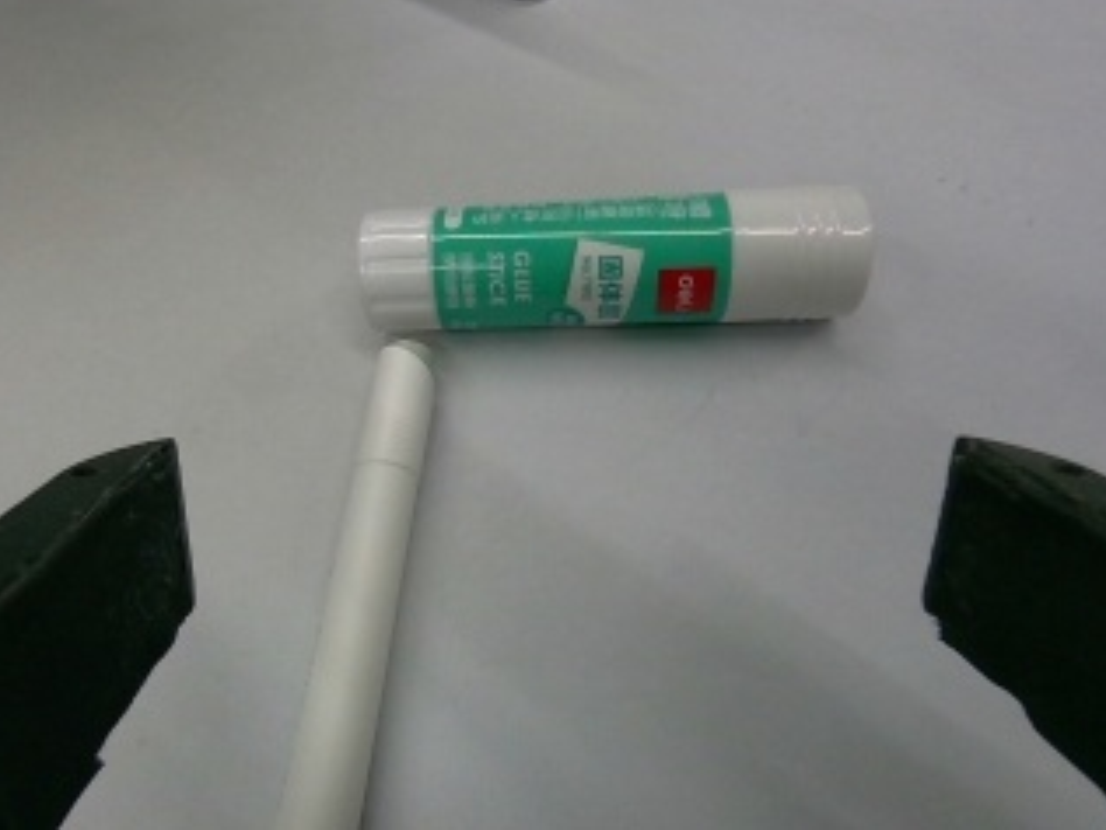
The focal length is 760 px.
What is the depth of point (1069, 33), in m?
0.192
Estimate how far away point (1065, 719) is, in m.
0.072
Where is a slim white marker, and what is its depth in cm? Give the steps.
Pixel: (348, 667)
Endpoints: (329, 582), (398, 595)
Size in pixels = sqrt((398 - 329)^2 + (595 - 582)^2) = 70 px
Actual size ≈ 1.2 cm
Distance = focal length * actual size / size in pixels = 760 * 1.2 / 70 = 13.0 cm
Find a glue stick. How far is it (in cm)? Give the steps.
Pixel: (736, 257)
Endpoints: (360, 277), (870, 250)
Size in pixels = sqrt((870 - 360)^2 + (277 - 250)^2) = 511 px
Actual size ≈ 9.6 cm
Distance = focal length * actual size / size in pixels = 760 * 9.6 / 511 = 14.3 cm
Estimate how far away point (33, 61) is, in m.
0.233
